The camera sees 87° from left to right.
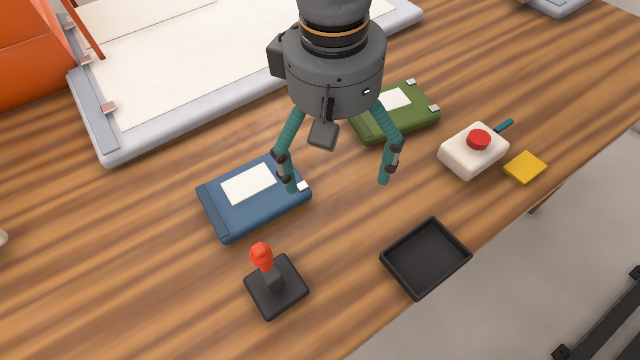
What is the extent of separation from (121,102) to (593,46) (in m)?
1.129

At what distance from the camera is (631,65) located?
800 millimetres

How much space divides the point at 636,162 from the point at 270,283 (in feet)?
6.076

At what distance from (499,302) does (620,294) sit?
43.7cm

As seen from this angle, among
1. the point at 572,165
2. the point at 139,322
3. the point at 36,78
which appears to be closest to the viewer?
the point at 139,322

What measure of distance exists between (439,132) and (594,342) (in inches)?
38.67

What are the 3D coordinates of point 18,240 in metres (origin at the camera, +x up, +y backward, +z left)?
(-0.107, -0.600, 0.534)

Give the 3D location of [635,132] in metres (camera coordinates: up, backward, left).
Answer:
(0.229, -1.631, -1.518)

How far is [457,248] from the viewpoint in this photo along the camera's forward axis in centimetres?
55.6

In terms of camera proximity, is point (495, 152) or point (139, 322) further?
point (495, 152)

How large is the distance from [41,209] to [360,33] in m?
0.678

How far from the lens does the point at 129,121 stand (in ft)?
2.305

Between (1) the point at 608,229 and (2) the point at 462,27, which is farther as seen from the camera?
(1) the point at 608,229

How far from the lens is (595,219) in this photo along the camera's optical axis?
54.56 inches

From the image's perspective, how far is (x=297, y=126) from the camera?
14.33 inches

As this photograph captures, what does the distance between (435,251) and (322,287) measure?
19.4 cm

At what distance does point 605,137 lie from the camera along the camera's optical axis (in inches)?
26.89

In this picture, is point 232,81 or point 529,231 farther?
point 529,231

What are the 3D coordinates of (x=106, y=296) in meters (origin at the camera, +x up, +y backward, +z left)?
(-0.185, -0.540, 0.340)

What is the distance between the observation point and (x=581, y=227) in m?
1.368

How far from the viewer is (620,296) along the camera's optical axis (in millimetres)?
1216

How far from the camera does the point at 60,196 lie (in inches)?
25.55

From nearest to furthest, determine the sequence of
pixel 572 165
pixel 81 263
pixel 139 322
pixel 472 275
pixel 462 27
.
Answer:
pixel 139 322
pixel 81 263
pixel 572 165
pixel 462 27
pixel 472 275
